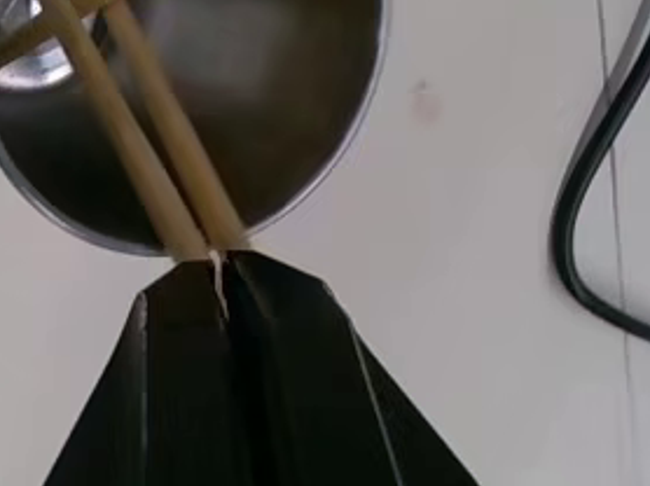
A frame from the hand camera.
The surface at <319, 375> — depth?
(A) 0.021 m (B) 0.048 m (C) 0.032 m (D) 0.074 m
(D)
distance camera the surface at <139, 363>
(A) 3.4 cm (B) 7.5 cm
(B)
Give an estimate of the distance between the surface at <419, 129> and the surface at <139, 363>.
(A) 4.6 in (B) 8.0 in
(B)
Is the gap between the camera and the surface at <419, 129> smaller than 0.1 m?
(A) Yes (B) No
(B)
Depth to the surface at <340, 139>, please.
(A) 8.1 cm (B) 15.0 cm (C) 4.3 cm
(B)
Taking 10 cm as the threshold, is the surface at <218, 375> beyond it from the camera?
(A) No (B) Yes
(A)
